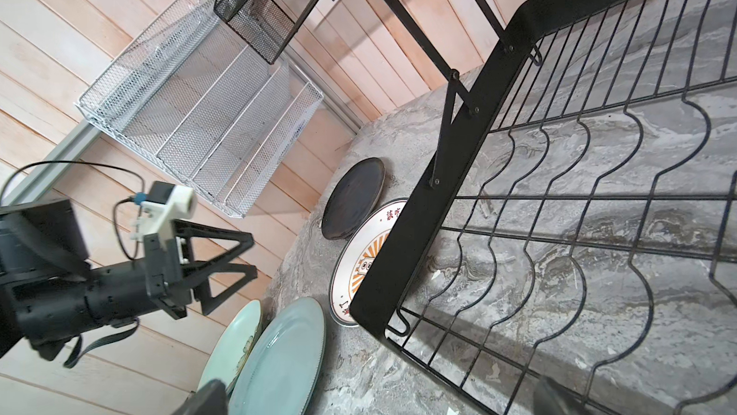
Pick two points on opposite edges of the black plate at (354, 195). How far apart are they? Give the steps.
True size ≈ 17.2 cm
Opposite edges: (326, 238), (380, 159)
Size in the image = √((380 − 326)² + (238 − 159)²) = 96 px
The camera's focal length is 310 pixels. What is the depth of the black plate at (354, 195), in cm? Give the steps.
Distance from the camera = focal length × true size / size in the image = 310 × 17.2 / 96 = 55.5 cm
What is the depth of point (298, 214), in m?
0.838
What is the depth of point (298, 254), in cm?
68.3
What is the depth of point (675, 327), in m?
0.179
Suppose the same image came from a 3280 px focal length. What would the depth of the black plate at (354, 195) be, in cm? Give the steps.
Distance from the camera = focal length × true size / size in the image = 3280 × 17.2 / 96 = 587.7 cm
